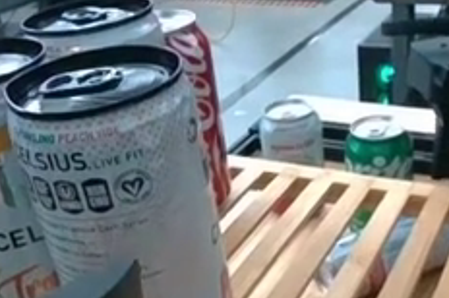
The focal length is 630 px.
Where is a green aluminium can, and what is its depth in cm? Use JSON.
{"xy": [376, 146], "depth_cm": 59.1}
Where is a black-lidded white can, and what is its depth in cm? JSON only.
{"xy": [101, 105], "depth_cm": 17.1}
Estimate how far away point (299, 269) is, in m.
0.351
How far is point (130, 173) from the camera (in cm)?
17.6
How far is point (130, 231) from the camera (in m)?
0.184
